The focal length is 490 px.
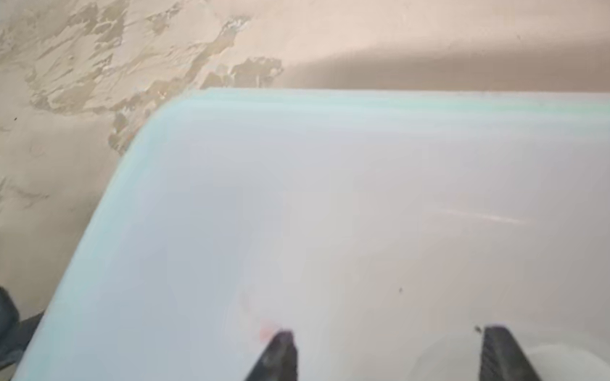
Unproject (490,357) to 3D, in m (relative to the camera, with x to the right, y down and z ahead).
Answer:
(0.035, 0.028, 0.092)

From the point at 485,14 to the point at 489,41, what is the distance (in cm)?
1.7

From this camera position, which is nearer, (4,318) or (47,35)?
(4,318)

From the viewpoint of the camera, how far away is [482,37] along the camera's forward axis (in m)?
0.218

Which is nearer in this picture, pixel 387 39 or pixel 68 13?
pixel 387 39

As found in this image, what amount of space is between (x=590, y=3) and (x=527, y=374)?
0.180 metres

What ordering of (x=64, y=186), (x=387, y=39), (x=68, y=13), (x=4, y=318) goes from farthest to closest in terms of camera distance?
1. (x=68, y=13)
2. (x=64, y=186)
3. (x=387, y=39)
4. (x=4, y=318)

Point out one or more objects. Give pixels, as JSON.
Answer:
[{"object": "lid", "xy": [419, 223]}]

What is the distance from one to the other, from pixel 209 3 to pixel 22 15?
9.93 inches

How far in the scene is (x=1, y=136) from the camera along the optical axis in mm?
416

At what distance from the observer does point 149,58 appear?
359 mm

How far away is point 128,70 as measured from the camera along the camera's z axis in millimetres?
365

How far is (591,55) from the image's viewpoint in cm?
18.5

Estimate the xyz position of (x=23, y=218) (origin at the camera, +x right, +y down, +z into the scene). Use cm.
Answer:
(-17.3, 1.1, 35.5)

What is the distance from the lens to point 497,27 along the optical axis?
216 mm

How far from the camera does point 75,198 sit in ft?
1.095

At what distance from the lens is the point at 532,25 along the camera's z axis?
0.206 m

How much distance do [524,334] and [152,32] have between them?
315 mm
